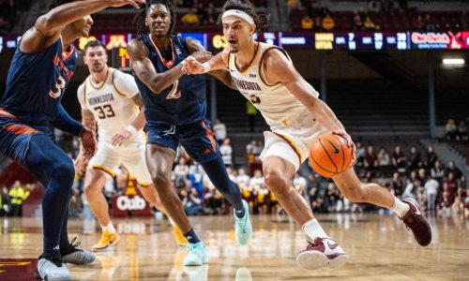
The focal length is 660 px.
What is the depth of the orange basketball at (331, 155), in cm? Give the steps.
Edge pixels: (308, 156), (354, 156)
Physical size ≈ 30.4 cm
Apparent size = 354 − 308 = 46 px
Depth = focal length × physical size ÷ apparent size = 660 × 30.4 ÷ 46 = 436.2 cm
